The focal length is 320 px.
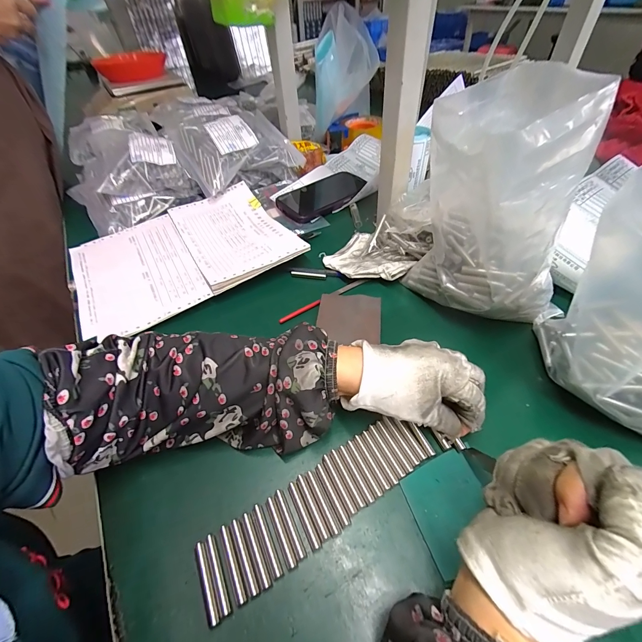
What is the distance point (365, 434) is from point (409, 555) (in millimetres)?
87

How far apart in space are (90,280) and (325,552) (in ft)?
1.507

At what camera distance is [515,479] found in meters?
0.175

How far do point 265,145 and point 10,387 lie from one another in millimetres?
503

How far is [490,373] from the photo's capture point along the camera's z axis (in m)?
0.397

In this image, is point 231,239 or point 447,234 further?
point 231,239

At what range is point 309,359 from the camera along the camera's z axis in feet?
0.799

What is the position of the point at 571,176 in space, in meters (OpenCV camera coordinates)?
(0.191, -0.110, 0.244)

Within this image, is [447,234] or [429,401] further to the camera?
[447,234]

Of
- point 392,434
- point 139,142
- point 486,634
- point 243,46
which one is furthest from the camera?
point 243,46

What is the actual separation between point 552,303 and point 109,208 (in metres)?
0.665

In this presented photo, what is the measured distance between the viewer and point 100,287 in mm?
450

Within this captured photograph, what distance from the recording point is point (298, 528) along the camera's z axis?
0.776 feet

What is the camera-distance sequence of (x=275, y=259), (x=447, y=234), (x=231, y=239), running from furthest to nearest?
(x=231, y=239) > (x=275, y=259) > (x=447, y=234)

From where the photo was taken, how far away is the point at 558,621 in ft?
0.425

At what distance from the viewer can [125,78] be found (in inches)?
40.84

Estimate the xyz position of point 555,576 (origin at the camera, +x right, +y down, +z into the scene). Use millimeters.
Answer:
(94, 102, 128)

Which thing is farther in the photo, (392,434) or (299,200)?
(299,200)

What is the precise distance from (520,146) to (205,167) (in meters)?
0.509

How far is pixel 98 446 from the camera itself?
0.760 ft

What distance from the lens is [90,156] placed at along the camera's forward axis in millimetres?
751

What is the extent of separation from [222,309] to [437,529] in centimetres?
32.8

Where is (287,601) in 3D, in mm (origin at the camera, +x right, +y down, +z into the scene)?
(-22, 185, 210)
